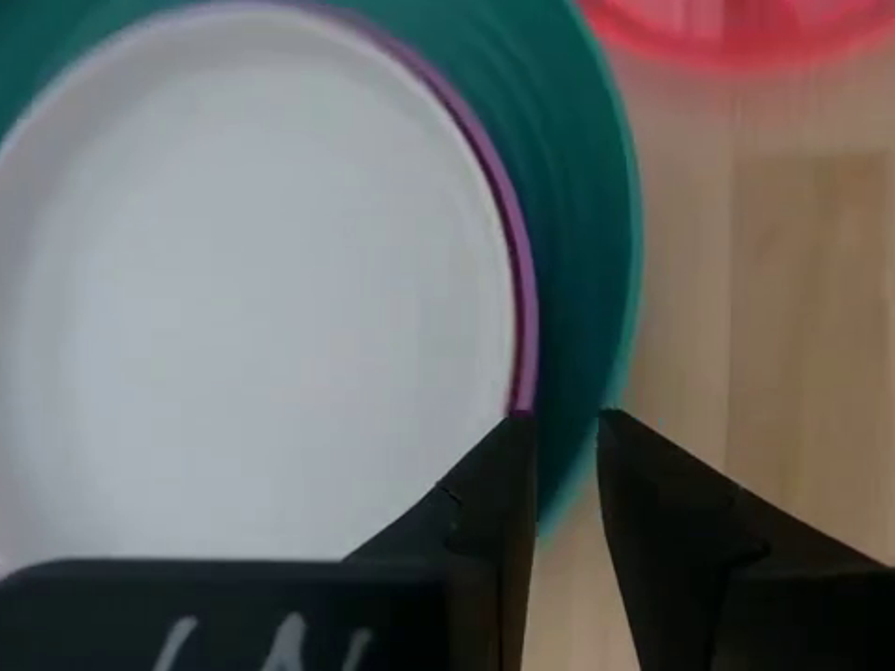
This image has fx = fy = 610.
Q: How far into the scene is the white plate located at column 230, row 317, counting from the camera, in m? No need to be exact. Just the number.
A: 0.19
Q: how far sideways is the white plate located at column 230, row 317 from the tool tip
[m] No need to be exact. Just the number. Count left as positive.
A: +0.10
